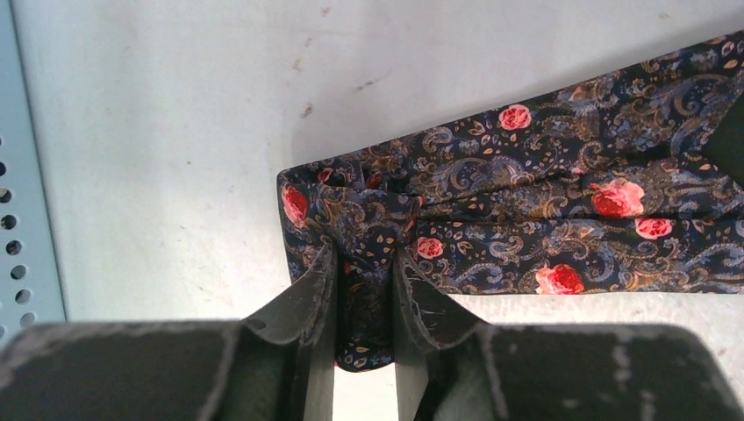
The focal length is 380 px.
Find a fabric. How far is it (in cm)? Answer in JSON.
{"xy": [559, 195], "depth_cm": 15.5}
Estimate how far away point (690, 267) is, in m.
0.146
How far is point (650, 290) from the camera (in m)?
0.155
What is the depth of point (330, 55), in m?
0.173
